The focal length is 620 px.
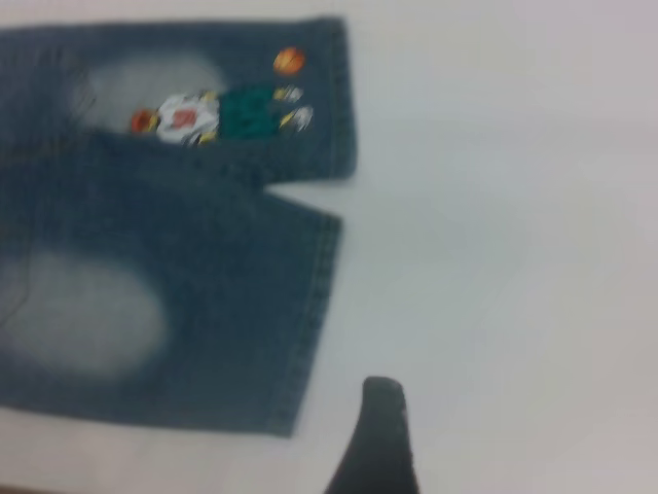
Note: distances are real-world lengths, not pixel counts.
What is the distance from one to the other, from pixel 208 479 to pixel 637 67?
499 millimetres

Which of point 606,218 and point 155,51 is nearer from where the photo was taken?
point 606,218

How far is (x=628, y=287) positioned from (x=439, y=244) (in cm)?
14.6

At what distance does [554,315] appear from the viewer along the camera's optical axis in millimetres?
482

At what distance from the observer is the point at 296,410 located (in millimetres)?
481

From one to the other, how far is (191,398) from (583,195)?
1.167 ft

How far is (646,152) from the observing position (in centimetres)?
52.3

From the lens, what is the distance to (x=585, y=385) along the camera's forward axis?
0.461 m

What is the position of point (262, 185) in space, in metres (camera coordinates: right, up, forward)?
(-0.054, 0.059, 0.553)

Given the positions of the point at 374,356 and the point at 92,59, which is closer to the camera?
the point at 374,356

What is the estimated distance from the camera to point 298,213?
0.538 metres

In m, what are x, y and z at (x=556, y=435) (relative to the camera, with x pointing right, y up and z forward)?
(0.167, -0.131, 0.451)

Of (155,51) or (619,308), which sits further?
(155,51)

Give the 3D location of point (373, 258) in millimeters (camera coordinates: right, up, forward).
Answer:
(42, -5, 517)

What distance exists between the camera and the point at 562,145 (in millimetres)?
535

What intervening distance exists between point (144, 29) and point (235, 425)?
40.8 cm

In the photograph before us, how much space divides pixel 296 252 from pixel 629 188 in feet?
0.908

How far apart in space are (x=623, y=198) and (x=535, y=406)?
7.34 inches

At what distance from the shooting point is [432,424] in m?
0.464

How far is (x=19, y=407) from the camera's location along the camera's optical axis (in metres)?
0.510

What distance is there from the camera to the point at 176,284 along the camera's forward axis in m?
0.529
